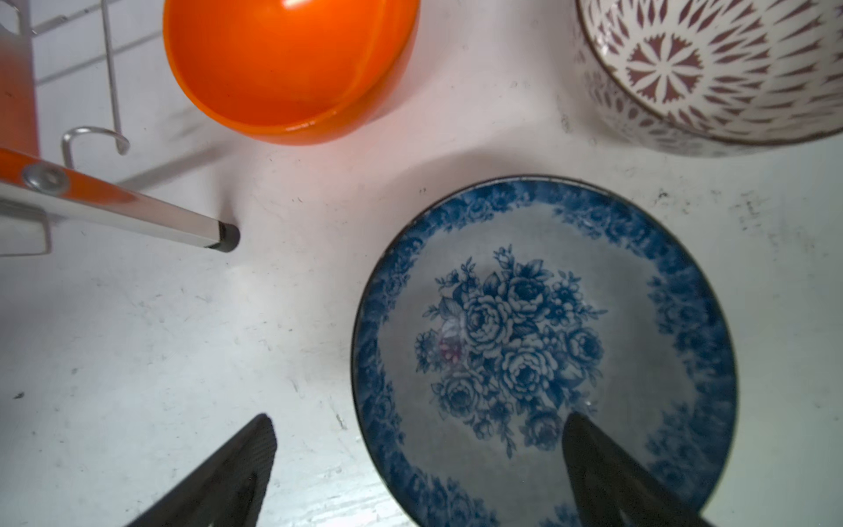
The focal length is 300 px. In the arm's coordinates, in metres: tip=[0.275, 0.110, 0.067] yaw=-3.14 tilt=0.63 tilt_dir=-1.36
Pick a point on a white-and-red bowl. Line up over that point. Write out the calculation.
White-and-red bowl: pixel (711, 68)
Where the gripper would land: (429, 393)
Offset right in the image ≈ 0.134 m
Offset up in the image ≈ 0.139 m
Image right, in the arm's axes = (cos(yaw), sin(yaw)) = (cos(-3.14), sin(-3.14)) = (-1.000, -0.002)
Image up, in the arm's axes = (-sin(yaw), cos(yaw)) = (0.002, -1.000)
Move = offset right × image right + offset up × image up = 0.134 × (-1.000, -0.002) + 0.139 × (0.002, -1.000) = (-0.134, -0.139) m
New position = tip + move = (0.275, 0.110) + (-0.134, -0.139) = (0.141, -0.029) m
Distance to move = √((-0.134)² + (-0.139)²) = 0.193 m
Lined up to begin with (within 0.02 m)? 0.193 ≥ 0.02, so no
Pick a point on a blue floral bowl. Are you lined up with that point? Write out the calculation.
Blue floral bowl: pixel (542, 356)
Where the gripper would land: (429, 393)
Offset right in the image ≈ 0.053 m
Offset up in the image ≈ 0.014 m
Image right, in the arm's axes = (cos(yaw), sin(yaw)) = (cos(-3.14), sin(-3.14)) = (-1.000, -0.002)
Image up, in the arm's axes = (-sin(yaw), cos(yaw)) = (0.002, -1.000)
Move = offset right × image right + offset up × image up = 0.053 × (-1.000, -0.002) + 0.014 × (0.002, -1.000) = (-0.053, -0.014) m
New position = tip + move = (0.275, 0.110) + (-0.053, -0.014) = (0.222, 0.096) m
Distance to move = √((-0.053)² + (-0.014)²) = 0.055 m
Lined up (within 0.02 m)? 0.055 ≥ 0.02, so no
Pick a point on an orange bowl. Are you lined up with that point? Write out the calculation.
Orange bowl: pixel (292, 68)
Where the gripper would land: (429, 393)
Offset right in the image ≈ -0.072 m
Offset up in the image ≈ 0.155 m
Image right, in the arm's axes = (cos(yaw), sin(yaw)) = (cos(-3.14), sin(-3.14)) = (-1.000, -0.002)
Image up, in the arm's axes = (-sin(yaw), cos(yaw)) = (0.002, -1.000)
Move = offset right × image right + offset up × image up = -0.072 × (-1.000, -0.002) + 0.155 × (0.002, -1.000) = (0.072, -0.155) m
New position = tip + move = (0.275, 0.110) + (0.072, -0.155) = (0.347, -0.045) m
Distance to move = √(0.072² + (-0.155)²) = 0.171 m
Lined up (within 0.02 m)? 0.171 ≥ 0.02, so no
